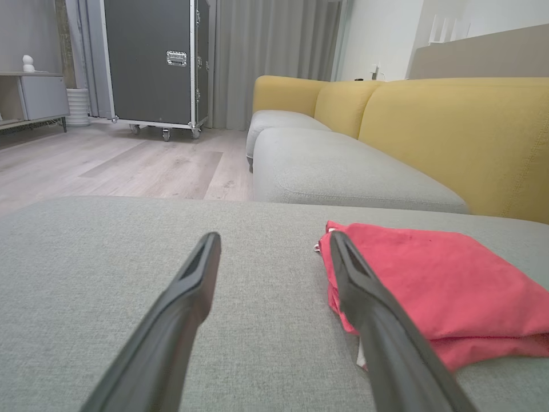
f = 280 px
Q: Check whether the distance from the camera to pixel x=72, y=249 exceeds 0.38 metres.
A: No
